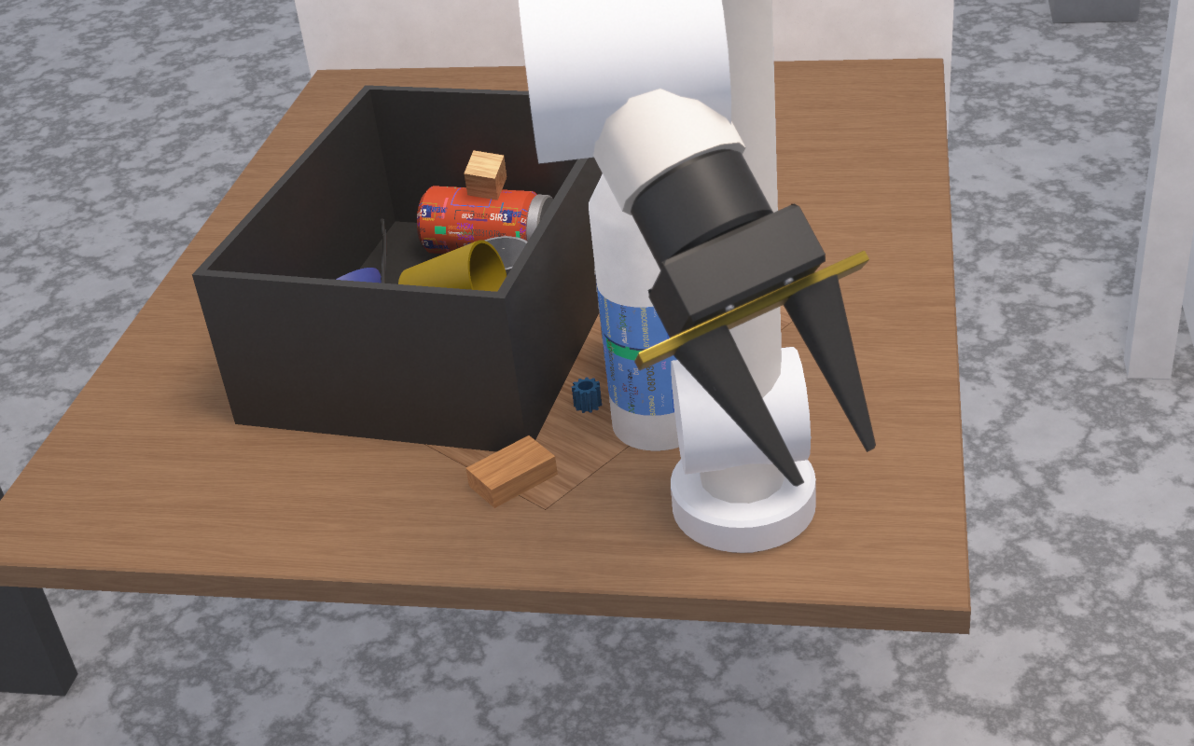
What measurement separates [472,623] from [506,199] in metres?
1.04

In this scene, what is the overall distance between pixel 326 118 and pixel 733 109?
108.9 centimetres

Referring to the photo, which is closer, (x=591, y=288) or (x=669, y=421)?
(x=669, y=421)

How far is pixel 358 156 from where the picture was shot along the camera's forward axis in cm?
165.1

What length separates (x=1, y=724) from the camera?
238.8 centimetres

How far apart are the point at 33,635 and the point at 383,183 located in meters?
1.08

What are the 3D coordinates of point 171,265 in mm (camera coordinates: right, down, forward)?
(-998, -253, 3542)

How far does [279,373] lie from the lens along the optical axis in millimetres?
1406

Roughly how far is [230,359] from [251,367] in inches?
0.83

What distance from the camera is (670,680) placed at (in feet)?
7.65

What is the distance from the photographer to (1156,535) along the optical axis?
98.17 inches

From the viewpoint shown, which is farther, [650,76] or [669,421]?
[669,421]

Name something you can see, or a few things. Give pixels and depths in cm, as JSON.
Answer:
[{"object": "block", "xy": [511, 471], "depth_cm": 132.9}, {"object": "gear", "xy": [587, 394], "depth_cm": 141.3}]

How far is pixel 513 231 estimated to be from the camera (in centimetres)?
161.3

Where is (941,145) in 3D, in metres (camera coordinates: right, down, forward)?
(0.409, -0.270, 1.794)

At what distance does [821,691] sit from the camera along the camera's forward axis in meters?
2.29

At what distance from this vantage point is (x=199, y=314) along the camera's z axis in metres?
1.64

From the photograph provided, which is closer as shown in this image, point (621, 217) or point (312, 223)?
point (621, 217)
